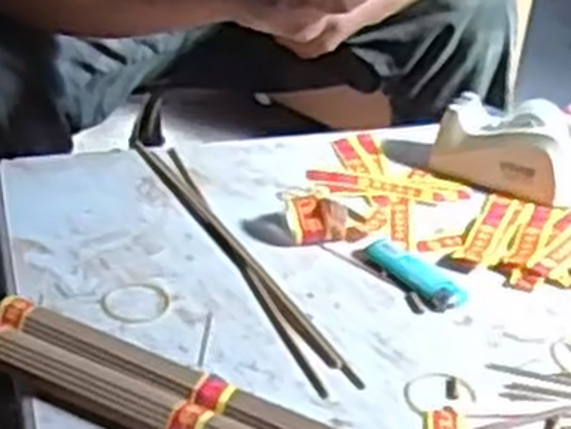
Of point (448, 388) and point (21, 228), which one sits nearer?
point (448, 388)

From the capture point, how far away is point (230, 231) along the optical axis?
79.5 centimetres

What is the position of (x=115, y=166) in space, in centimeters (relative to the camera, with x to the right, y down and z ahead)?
(-13.6, -3.9, 86.6)

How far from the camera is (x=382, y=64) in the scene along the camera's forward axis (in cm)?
118.0

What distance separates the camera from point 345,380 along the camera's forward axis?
26.27 inches

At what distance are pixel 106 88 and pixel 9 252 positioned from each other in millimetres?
393

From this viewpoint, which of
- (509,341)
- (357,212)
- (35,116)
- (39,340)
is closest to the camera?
(39,340)

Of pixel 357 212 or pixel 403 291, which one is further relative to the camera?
pixel 357 212

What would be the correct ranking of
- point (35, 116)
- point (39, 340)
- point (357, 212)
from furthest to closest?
point (35, 116) > point (357, 212) > point (39, 340)

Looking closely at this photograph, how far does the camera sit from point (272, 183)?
86.7 centimetres

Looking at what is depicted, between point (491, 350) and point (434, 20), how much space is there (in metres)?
0.527

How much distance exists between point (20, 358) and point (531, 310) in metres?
0.336

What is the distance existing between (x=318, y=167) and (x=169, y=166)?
0.121 meters

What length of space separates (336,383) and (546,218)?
0.833ft

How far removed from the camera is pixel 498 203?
2.794ft

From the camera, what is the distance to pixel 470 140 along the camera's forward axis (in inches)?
34.42

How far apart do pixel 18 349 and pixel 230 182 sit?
26.9 centimetres

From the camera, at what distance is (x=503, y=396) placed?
669mm

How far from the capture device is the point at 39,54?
37.20 inches

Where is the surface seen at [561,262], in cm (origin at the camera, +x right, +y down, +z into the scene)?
(19.1, 3.3, 78.7)

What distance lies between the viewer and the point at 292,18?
801 millimetres

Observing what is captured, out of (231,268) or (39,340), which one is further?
(231,268)

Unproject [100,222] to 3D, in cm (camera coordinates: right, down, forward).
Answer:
(-13.7, 0.6, 80.1)
